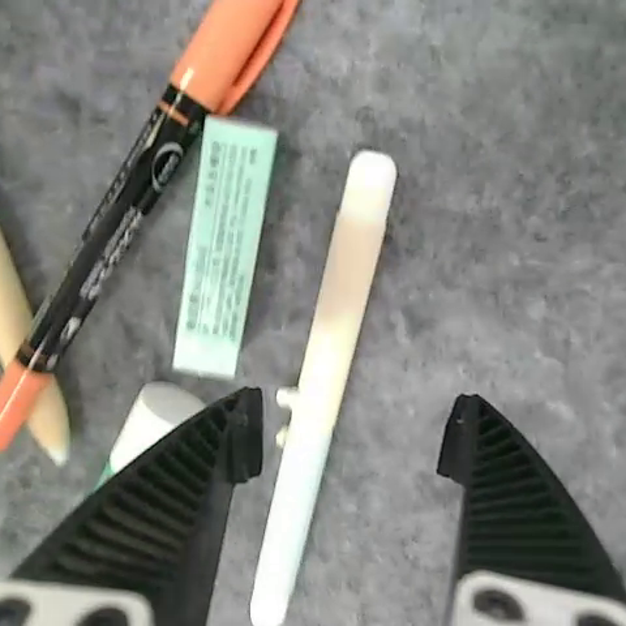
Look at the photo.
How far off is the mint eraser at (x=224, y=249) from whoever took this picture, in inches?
about 5 in

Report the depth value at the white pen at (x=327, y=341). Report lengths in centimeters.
about 15 cm

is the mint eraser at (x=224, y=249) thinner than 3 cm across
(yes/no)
yes

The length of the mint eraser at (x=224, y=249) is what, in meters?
about 0.06 m

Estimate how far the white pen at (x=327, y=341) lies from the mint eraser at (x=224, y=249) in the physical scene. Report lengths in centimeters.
about 3 cm

